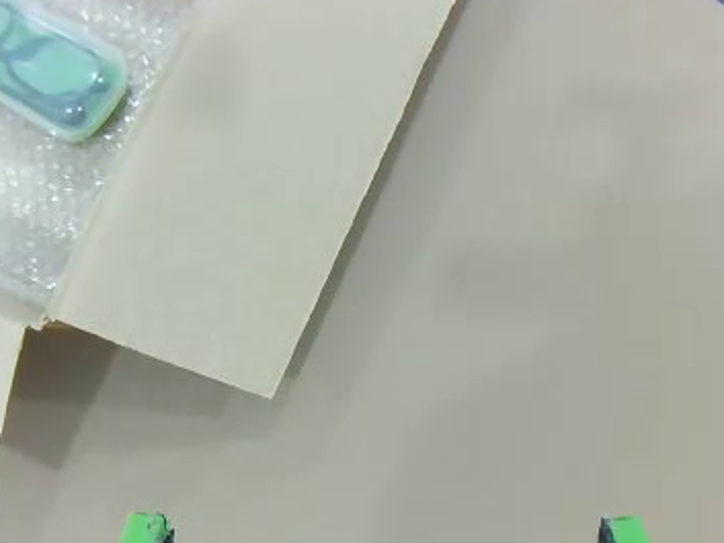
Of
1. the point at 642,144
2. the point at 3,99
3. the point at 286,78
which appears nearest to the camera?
the point at 286,78

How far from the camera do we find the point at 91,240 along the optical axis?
33.0 centimetres

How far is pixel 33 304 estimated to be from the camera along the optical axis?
1.262 ft

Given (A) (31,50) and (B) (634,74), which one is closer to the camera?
(A) (31,50)

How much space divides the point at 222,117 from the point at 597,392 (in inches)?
11.05

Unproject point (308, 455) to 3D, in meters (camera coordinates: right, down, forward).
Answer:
(-0.032, 0.109, 0.429)

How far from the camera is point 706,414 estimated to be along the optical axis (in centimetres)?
45.5

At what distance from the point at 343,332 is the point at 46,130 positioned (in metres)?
0.221

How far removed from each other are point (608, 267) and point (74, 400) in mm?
341

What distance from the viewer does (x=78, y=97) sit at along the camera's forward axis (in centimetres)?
41.2

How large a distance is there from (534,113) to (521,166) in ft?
0.121

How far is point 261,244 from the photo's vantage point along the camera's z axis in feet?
1.236

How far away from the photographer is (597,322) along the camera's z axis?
0.452 metres

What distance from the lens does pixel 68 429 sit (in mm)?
417

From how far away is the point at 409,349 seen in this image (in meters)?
0.440

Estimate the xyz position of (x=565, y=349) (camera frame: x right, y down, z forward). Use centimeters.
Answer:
(12.6, 4.7, 44.9)

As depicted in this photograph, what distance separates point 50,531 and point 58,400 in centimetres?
8.3

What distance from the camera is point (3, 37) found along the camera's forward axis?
41.9cm

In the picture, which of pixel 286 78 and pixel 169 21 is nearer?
pixel 286 78

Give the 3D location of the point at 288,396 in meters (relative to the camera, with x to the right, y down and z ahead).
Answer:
(-0.044, 0.073, 0.431)

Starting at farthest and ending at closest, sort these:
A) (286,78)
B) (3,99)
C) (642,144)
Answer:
(642,144), (3,99), (286,78)

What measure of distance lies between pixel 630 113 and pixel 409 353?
0.218 m
